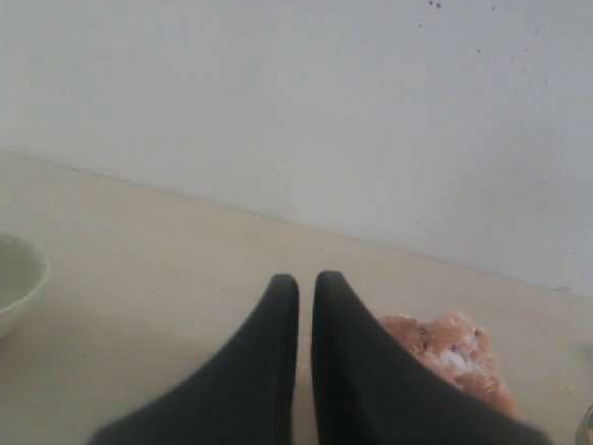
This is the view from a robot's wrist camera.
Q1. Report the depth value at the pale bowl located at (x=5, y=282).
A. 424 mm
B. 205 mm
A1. A

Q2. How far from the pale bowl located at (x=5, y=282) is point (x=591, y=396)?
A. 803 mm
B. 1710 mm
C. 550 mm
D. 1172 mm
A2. C

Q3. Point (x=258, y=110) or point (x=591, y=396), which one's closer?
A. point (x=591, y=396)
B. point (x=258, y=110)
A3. A

